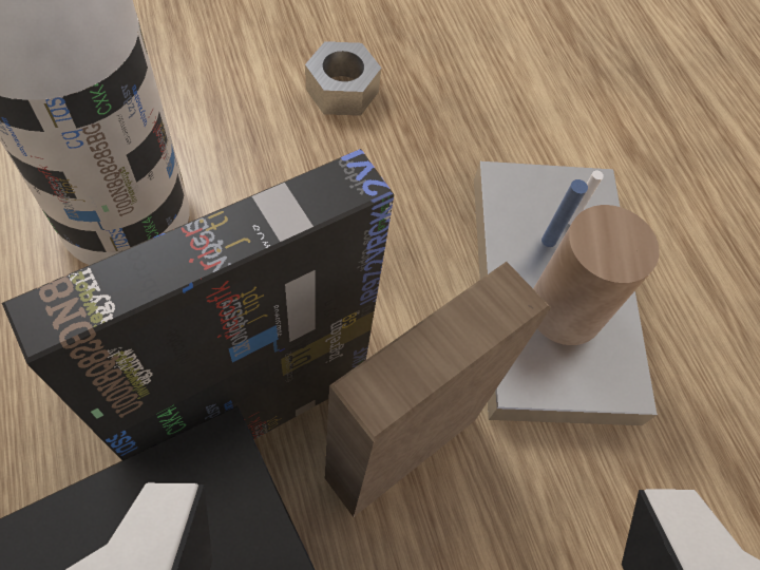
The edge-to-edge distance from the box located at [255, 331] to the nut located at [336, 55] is 4.9 inches.
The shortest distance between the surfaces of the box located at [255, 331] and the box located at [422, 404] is 0.9 inches.
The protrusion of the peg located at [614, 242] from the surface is 2.1 inches.
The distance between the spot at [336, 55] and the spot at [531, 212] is 4.9 inches.
